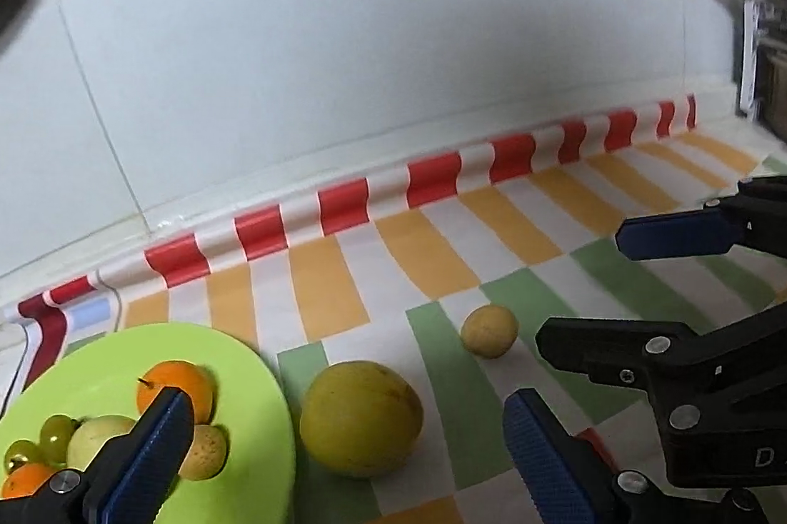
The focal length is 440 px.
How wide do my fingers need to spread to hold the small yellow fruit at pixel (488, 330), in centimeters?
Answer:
3.0 centimeters
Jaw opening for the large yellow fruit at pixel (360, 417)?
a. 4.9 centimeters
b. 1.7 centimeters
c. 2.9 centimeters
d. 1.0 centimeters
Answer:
a
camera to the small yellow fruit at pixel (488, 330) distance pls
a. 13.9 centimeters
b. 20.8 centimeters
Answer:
b
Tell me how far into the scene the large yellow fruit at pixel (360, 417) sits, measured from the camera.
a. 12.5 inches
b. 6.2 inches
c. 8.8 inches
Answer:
b
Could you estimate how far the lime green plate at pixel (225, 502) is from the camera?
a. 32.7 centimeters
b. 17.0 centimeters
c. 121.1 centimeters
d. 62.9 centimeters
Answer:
b
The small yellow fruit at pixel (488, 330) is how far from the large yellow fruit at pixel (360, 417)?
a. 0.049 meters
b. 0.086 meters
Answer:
b
